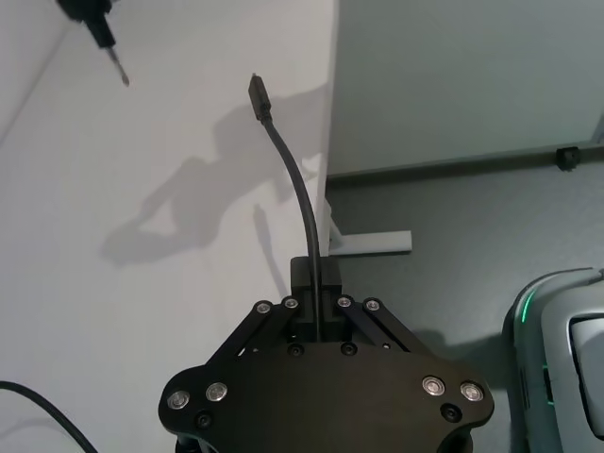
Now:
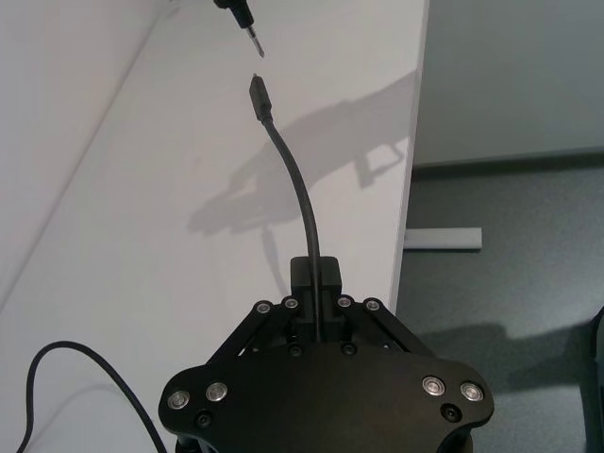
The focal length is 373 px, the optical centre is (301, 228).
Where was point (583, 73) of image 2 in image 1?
[486, 87]
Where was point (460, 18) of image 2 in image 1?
[376, 35]
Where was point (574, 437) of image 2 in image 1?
[500, 418]
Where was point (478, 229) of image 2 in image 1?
[408, 232]
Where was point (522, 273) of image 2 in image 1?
[448, 271]
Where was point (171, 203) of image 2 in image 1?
[85, 226]
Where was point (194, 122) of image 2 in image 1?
[111, 139]
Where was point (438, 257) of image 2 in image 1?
[373, 261]
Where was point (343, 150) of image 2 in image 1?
[262, 166]
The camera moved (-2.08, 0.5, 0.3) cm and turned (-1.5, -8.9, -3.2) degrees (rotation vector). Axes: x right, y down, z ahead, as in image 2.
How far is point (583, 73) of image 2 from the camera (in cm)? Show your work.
In image 1: (486, 87)
Lens distortion: small
Corrected for the turn = (486, 87) rotated by (1.5, 8.9, 3.2) degrees = (577, 74)
Parallax in x = 577 - 583 = -6 px, too small to triangulate
Depth by eye ~ 104.1 cm
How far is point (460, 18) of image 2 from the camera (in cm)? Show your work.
In image 1: (376, 35)
Lens distortion: small
Corrected for the turn = (376, 35) rotated by (1.5, 8.9, 3.2) degrees = (452, 19)
Parallax in x = 452 - 460 = -8 px, too small to triangulate
Depth by eye ~ 98.9 cm
